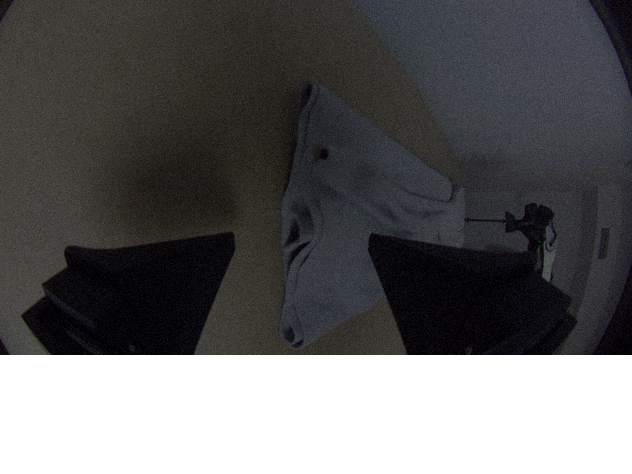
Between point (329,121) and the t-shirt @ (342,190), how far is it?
2 inches.
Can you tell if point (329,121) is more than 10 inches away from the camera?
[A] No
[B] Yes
[A]
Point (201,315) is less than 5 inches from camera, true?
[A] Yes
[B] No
[A]
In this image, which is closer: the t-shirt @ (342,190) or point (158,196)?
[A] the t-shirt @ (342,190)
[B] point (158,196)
[B]
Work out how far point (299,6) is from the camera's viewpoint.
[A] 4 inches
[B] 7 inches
[B]
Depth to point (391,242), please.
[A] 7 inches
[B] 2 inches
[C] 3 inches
[C]
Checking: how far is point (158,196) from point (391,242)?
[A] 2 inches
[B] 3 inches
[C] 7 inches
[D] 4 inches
[D]
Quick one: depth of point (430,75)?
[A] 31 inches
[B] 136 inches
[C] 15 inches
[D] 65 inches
[C]
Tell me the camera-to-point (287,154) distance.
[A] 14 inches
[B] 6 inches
[B]
